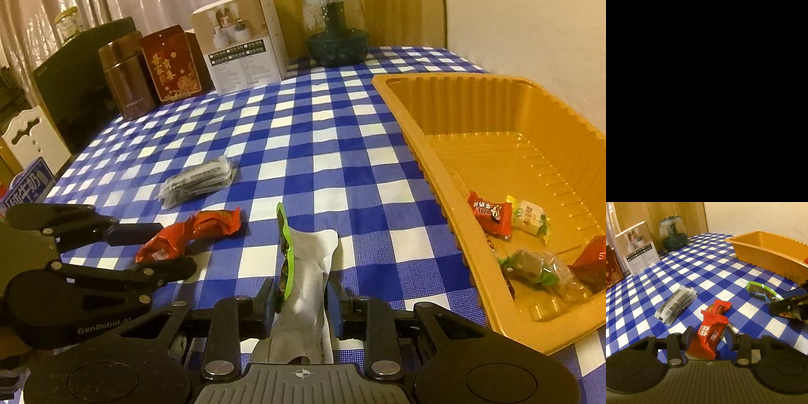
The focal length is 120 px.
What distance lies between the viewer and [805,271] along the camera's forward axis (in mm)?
162

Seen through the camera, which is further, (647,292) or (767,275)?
(647,292)

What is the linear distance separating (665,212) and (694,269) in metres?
0.428

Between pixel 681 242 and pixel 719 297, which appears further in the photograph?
pixel 681 242

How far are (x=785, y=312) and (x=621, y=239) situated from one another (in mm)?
511

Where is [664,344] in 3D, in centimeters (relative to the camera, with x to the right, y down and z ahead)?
(-3.5, 3.4, 8.8)

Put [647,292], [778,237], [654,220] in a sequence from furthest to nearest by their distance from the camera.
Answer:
[654,220]
[778,237]
[647,292]

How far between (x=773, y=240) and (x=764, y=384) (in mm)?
450

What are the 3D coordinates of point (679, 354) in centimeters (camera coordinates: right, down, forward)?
(-1.8, 3.3, 6.9)

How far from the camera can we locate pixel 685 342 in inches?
3.80

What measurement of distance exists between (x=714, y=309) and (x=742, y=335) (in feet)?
0.290

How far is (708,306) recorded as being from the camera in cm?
19.2

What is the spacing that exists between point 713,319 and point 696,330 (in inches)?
1.83

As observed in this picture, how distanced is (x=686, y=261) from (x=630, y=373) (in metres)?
0.377

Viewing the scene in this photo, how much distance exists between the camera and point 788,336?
0.137m

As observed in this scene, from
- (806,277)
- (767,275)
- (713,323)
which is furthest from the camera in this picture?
(767,275)

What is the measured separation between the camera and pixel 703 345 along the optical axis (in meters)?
0.134

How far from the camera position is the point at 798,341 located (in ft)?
0.412

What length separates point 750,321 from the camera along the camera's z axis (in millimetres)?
173

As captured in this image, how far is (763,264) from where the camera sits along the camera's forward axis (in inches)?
10.18

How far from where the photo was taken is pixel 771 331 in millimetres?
152

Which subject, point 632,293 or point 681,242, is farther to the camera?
point 681,242

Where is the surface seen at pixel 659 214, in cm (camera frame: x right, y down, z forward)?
(-24.6, -44.5, 42.1)
